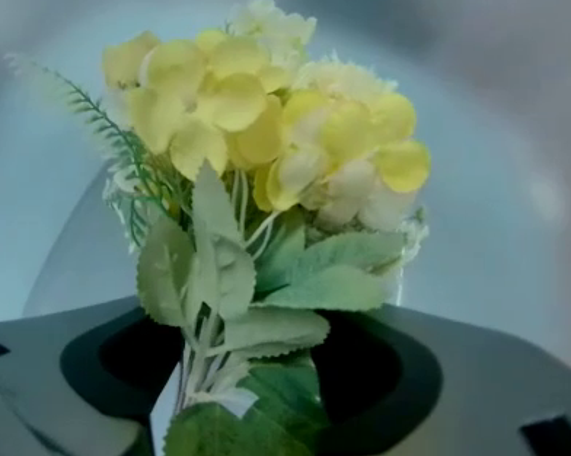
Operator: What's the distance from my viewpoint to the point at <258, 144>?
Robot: 6.7 cm
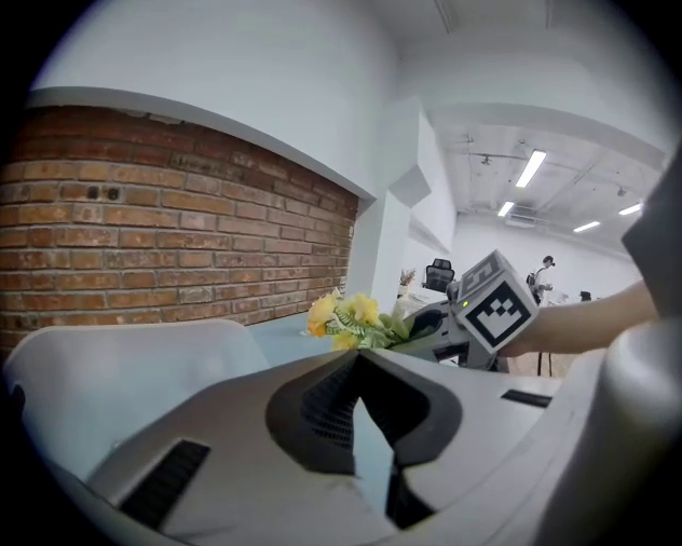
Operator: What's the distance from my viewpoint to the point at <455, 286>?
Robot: 18.3 cm
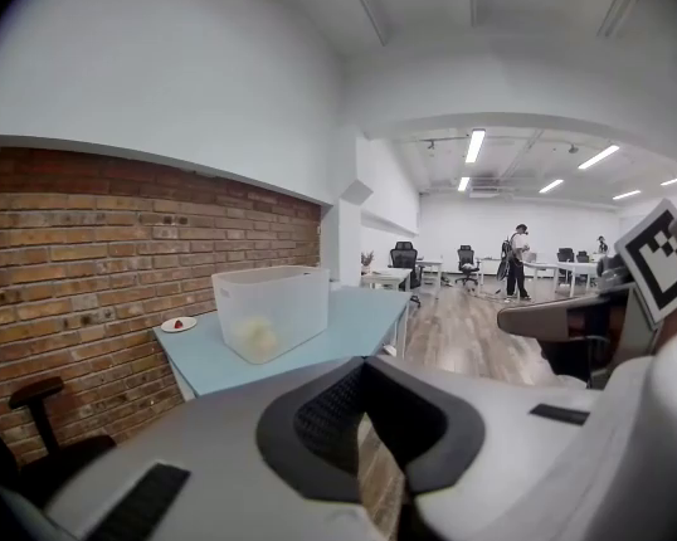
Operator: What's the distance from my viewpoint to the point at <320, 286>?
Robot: 64.7 cm
